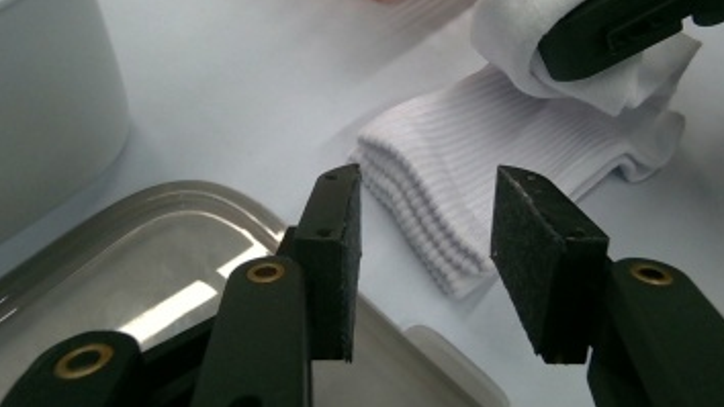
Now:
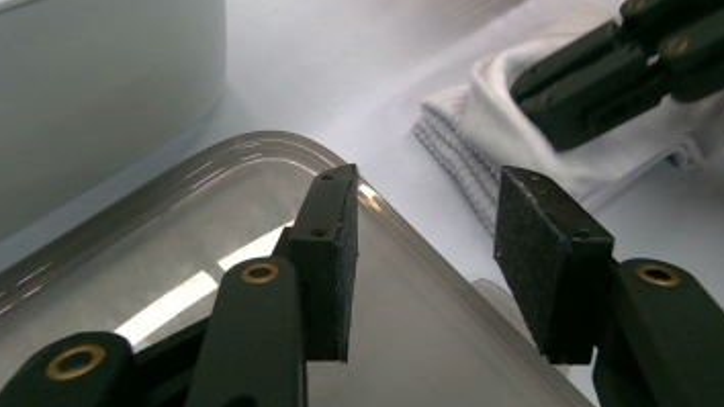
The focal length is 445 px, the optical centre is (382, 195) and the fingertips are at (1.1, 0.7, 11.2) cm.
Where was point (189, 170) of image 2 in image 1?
[106, 222]
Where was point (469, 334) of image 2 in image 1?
[404, 389]
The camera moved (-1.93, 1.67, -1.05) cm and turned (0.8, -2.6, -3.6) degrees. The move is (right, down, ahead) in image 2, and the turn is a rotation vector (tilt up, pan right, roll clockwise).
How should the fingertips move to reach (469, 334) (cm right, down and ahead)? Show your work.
In image 1: (404, 389)
Lens distortion: small
With the camera's turn undone = (404, 389) rotated by (-0.8, 2.6, 3.6) degrees = (412, 399)
Shift in y = 399 − 334 = 65 px
Pixels from centre = 399 − 195 = 204 px
Depth = (focal length × move down − pixels from centre × move ahead) / shift = (445 × 1.67 − 204 × (-1.05)) / 65 = (743.15 − (-214.2)) / 65 = 957.35 / 65 = 14.7 cm
Right of the camera = (x − centre x) × depth / focal length = (469 − 382) × 14.7 / 445 = 2.9 cm
Down from the camera = (y − centre y) × depth / focal length = (334 − 195) × 14.7 / 445 = 4.6 cm
From the fingertips = (right, down, depth) − fingertips = (2.9, 4.6, 14.7) − (1.1, 0.7, 11.2) = (1.8, 3.9, 3.5) cm
Would closing now pinch that exact spot? no
